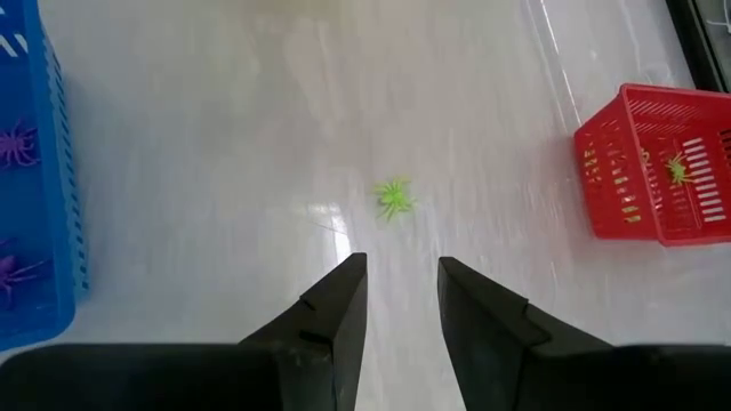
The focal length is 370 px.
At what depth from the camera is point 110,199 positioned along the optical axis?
0.19 metres

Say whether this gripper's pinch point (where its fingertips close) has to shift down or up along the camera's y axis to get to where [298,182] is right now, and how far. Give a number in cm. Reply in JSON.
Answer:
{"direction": "up", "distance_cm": 3.3}

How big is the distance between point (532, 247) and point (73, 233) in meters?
0.27

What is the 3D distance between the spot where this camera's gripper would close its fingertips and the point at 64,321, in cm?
12.1

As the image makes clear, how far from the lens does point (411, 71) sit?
0.27m

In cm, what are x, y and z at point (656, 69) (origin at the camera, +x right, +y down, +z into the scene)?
(28.6, -13.9, 36.8)

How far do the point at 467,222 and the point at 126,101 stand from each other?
0.722 feet

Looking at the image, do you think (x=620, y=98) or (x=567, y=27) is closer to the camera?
(x=620, y=98)

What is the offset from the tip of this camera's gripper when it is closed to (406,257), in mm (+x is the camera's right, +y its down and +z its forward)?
(11, 13, 123)

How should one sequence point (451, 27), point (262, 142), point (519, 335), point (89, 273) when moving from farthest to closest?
point (451, 27)
point (262, 142)
point (89, 273)
point (519, 335)

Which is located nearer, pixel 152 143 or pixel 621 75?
pixel 152 143

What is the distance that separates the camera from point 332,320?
66 millimetres

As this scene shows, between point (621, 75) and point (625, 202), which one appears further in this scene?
point (621, 75)

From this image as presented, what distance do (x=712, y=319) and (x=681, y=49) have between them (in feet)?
0.92

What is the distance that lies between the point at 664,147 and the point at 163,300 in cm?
41.0

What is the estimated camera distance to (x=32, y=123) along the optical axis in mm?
184

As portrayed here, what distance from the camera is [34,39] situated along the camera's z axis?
14.7 cm

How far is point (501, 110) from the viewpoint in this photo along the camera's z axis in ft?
0.95

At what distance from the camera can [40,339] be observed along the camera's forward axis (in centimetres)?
12.5

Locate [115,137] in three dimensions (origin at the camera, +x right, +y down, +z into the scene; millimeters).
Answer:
(-139, -38, 198)

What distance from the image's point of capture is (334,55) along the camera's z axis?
253 mm

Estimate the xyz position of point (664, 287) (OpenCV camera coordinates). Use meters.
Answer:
(0.234, 0.064, 0.293)

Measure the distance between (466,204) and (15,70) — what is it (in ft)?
0.87

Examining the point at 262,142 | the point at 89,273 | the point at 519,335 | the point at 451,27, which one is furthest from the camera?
the point at 451,27

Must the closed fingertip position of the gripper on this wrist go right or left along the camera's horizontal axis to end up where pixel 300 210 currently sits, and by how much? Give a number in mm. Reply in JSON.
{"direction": "left", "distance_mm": 53}

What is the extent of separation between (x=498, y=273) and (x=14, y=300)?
26.1 centimetres

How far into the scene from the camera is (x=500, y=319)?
2.63 inches
